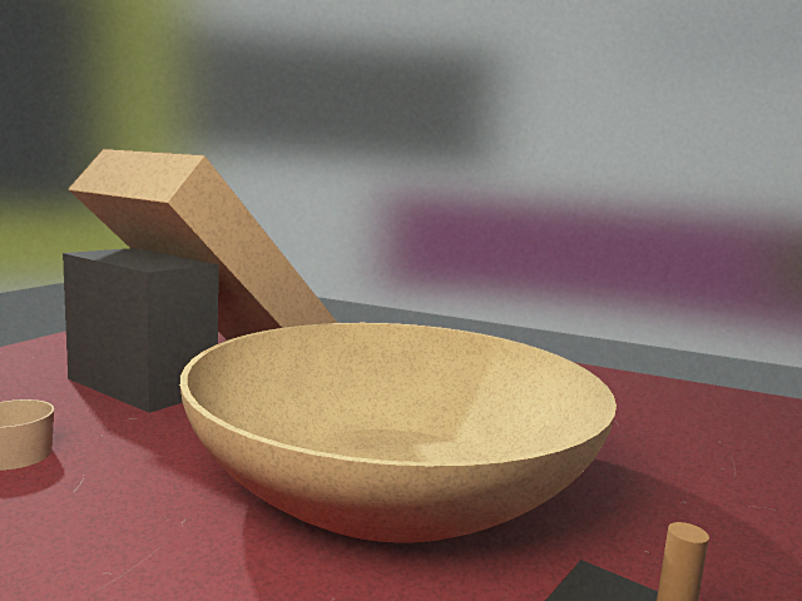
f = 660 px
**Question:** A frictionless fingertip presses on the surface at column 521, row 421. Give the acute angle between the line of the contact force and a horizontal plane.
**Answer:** approximately 44 deg

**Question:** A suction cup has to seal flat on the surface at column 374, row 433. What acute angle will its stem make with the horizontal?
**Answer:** approximately 88 deg

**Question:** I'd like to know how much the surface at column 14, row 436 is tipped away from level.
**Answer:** approximately 85 deg

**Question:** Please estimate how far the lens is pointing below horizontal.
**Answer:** approximately 12 deg

